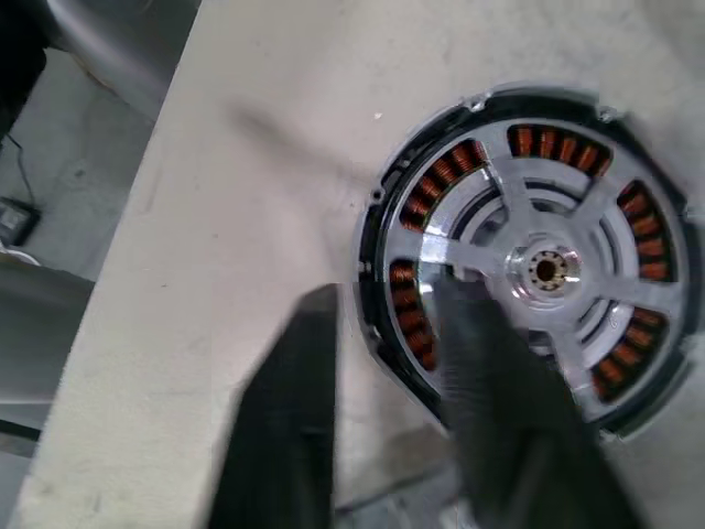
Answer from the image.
> Could you tell me how far apart the motor housing at x=380, y=321 and the spoked rotor at x=540, y=268 really are (mm)? Leave out the unit.
43
> Estimate the real-world distance between the point at x=609, y=267 and the point at x=172, y=262. I need it in mm. Leave out the unit.
122
> Tell me: the spoked rotor at x=540, y=268 or the point at x=172, y=262, which is nearer the camera?
spoked rotor at x=540, y=268
> the depth at the point at x=609, y=267 (mm)? Leave out the unit.
108
> Would you say the motor housing at x=380, y=321 sits under 200 millimeters away from the camera? (yes/no)
Yes
> Let me know the depth of the point at x=73, y=155. I need it in mm. Leave out the unit.
915
> Depth reading at the point at x=429, y=158 (mm)? Leave out the unit.
114
> From the camera, how far is the point at x=17, y=181 (mm)? Leave out the unit.
916
